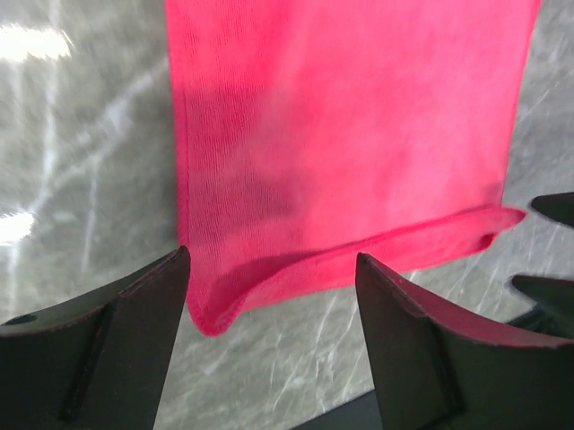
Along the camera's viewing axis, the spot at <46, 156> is 160mm out.
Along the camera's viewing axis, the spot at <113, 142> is 171mm out.
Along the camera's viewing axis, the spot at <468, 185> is 296mm out.
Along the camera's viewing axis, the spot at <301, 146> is 213mm out.
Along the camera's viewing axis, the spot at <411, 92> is 239mm out.
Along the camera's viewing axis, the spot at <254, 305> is 226mm out.
